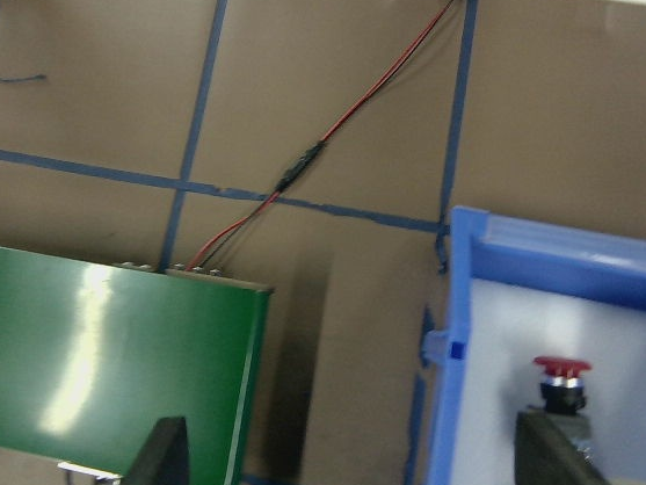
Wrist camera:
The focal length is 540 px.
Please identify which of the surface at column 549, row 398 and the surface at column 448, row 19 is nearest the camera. It's the surface at column 549, row 398.
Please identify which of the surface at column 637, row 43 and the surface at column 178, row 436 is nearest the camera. It's the surface at column 178, row 436.
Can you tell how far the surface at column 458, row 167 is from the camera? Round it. The surface at column 458, row 167 sits about 19 in away.
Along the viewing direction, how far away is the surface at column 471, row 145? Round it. Approximately 19 in.
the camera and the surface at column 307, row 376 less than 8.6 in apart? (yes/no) no
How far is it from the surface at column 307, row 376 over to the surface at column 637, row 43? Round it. Just about 16 in.
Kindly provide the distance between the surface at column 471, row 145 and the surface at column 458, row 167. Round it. It comes to 1 in.
